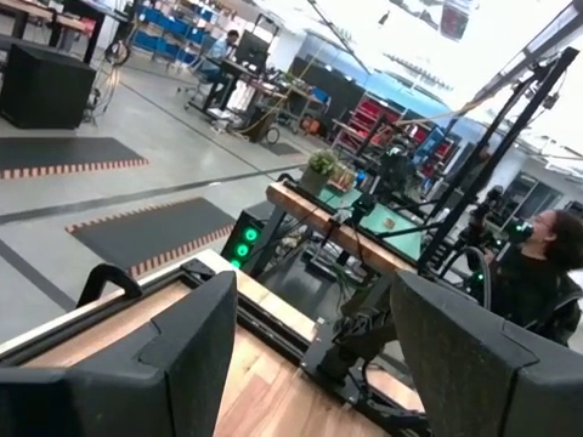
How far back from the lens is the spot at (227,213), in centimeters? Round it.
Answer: 355 centimeters
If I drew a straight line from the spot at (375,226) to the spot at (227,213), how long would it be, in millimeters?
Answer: 1866 millimeters
